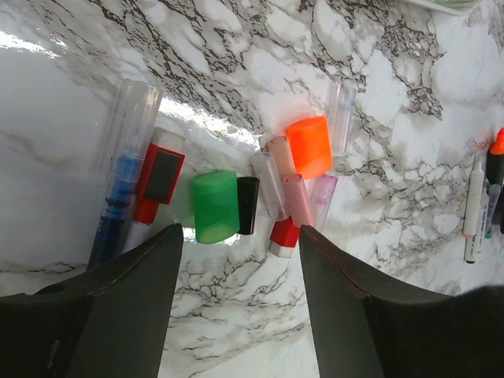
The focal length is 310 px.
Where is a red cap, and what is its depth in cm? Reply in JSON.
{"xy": [286, 232], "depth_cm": 18.4}
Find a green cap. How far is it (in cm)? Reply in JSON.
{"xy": [214, 189], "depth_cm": 14.3}
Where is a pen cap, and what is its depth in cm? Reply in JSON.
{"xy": [309, 134], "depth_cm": 17.2}
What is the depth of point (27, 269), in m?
0.119
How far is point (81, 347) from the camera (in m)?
0.065
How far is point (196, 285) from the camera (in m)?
0.169
